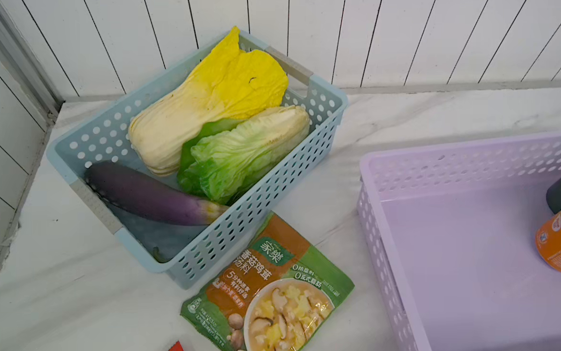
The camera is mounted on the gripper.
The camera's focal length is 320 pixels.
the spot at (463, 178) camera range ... 411 mm
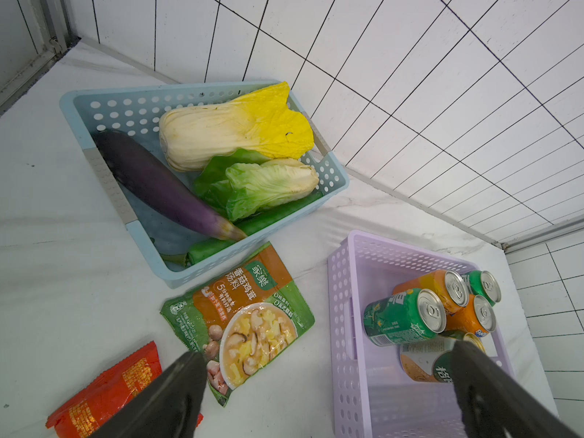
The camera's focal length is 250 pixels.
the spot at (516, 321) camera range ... 620 mm
